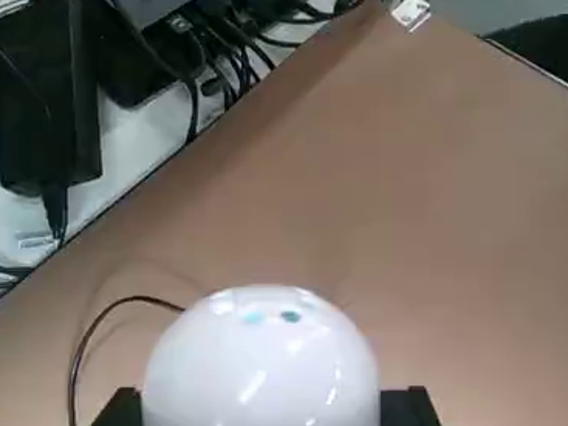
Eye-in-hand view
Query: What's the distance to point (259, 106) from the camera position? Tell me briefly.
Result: The camera is separated from point (259, 106) by 618 mm.
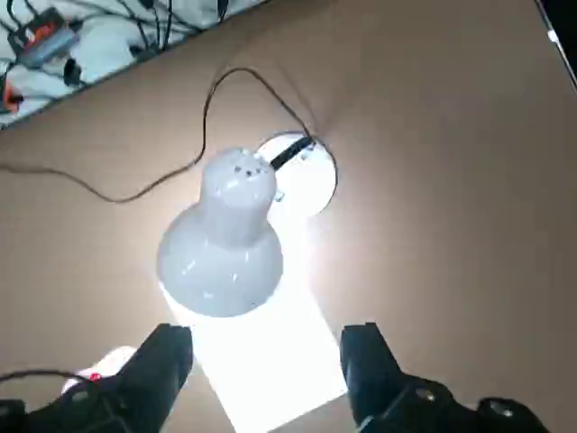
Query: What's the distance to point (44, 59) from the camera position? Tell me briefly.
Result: The camera is separated from point (44, 59) by 554 mm.
